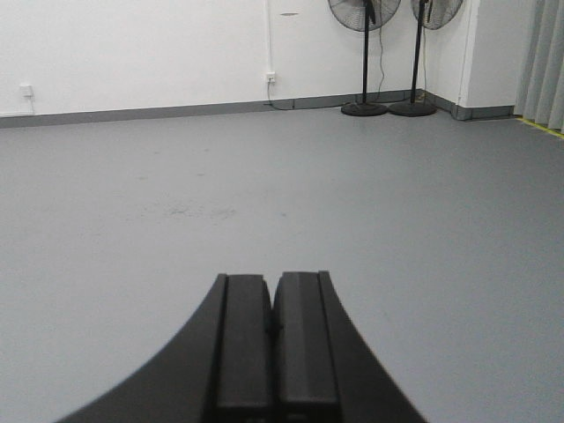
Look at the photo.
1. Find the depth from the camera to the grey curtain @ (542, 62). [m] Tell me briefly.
Somewhere near 3.03 meters.
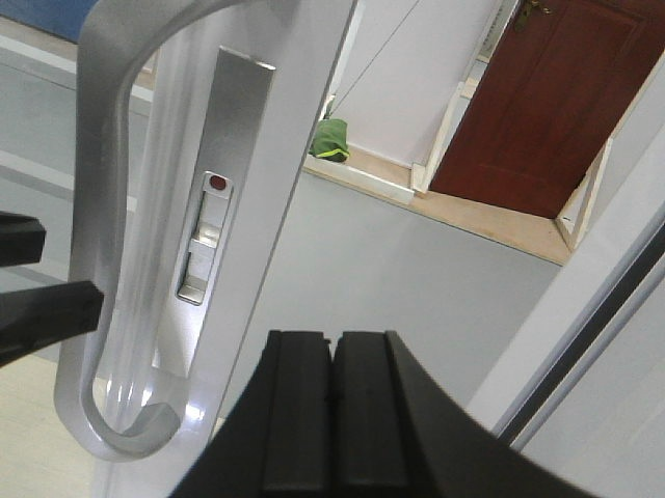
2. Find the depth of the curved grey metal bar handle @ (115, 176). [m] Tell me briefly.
Somewhere near 0.23 meters.
